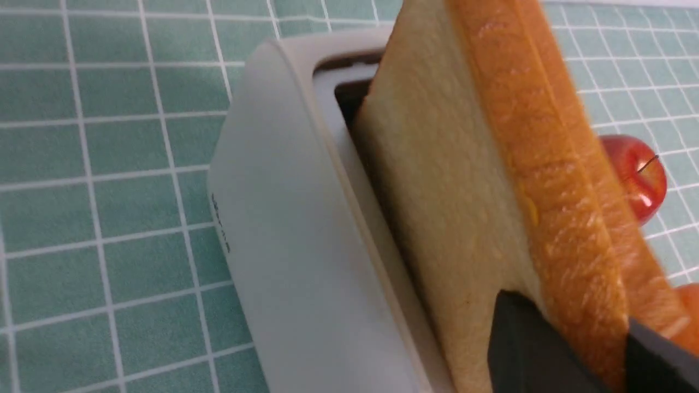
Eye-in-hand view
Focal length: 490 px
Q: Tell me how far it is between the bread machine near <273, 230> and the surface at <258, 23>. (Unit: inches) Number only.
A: 10.1
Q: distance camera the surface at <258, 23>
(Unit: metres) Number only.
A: 0.409
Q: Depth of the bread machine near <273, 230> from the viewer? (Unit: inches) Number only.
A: 8.4
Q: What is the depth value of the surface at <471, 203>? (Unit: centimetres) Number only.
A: 11.7
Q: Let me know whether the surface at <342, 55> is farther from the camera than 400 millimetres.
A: No
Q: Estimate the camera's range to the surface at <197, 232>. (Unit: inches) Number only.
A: 12.6
